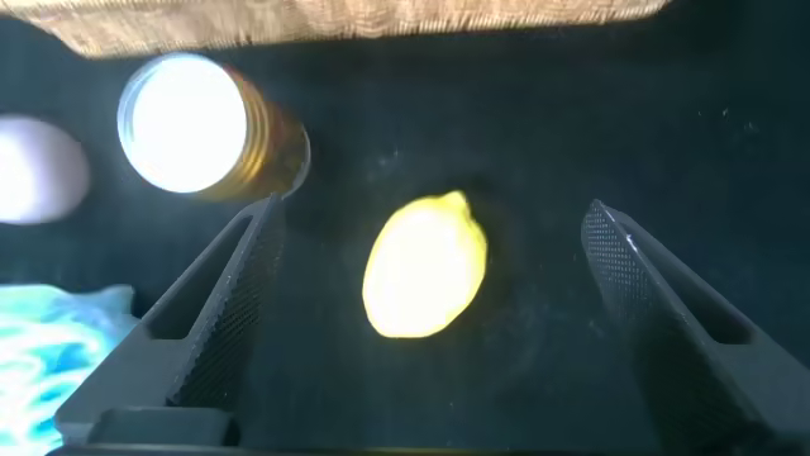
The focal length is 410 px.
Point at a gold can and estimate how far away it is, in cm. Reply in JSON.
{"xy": [215, 145], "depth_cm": 18.3}
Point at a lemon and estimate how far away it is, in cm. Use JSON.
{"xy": [425, 266], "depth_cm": 21.0}
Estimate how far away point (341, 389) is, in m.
0.274
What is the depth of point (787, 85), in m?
0.242
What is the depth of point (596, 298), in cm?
25.8
